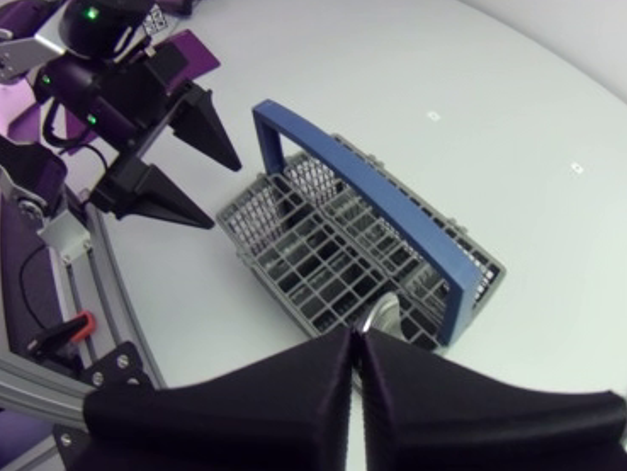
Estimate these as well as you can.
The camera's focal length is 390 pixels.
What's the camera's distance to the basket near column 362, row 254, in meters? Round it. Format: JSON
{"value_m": 0.31}
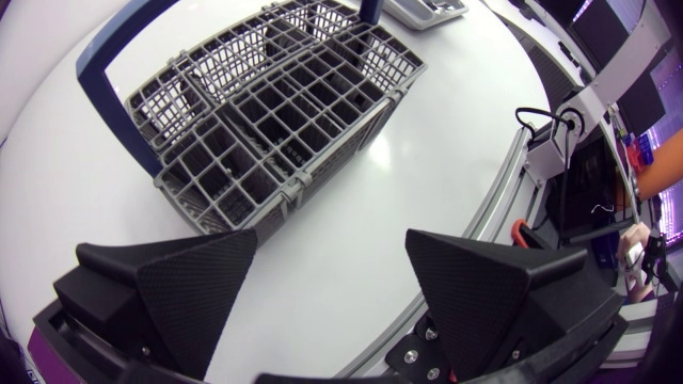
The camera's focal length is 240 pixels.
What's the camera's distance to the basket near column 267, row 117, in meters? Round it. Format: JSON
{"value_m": 0.14}
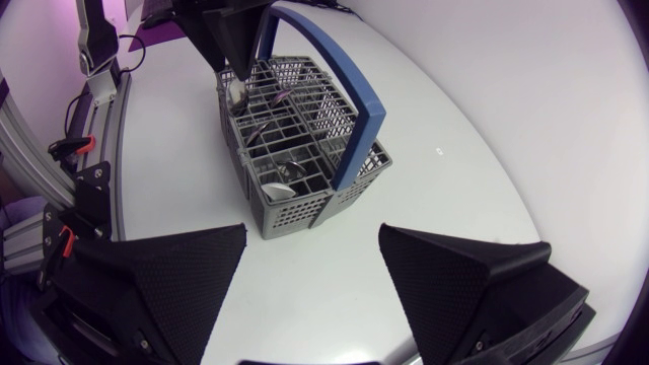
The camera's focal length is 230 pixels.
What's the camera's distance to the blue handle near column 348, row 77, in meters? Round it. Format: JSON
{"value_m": 0.15}
